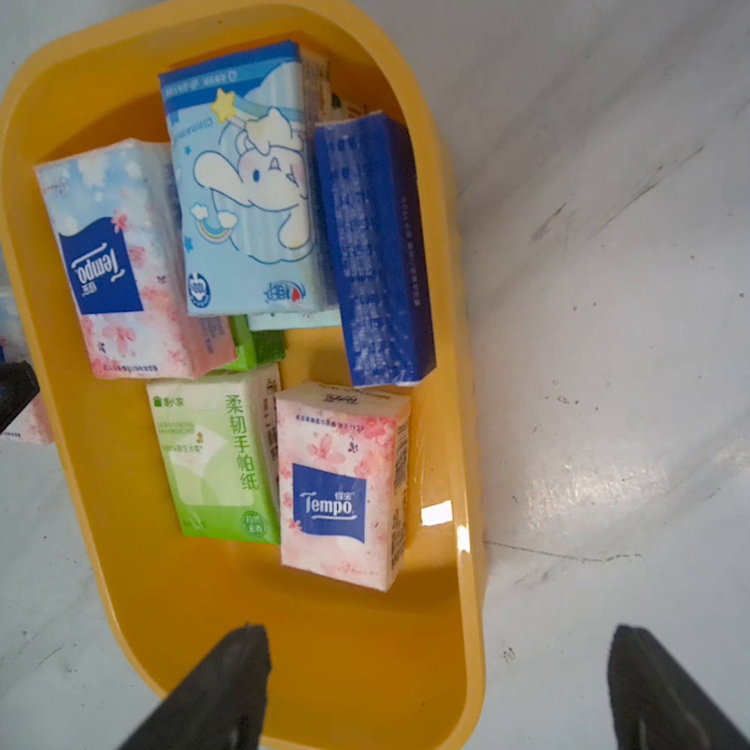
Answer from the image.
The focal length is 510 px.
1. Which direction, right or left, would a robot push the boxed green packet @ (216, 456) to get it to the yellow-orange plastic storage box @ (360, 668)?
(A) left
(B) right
(B) right
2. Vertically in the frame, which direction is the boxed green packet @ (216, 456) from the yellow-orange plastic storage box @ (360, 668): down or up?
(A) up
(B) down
(A) up
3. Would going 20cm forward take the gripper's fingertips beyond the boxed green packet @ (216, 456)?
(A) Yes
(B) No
(A) Yes
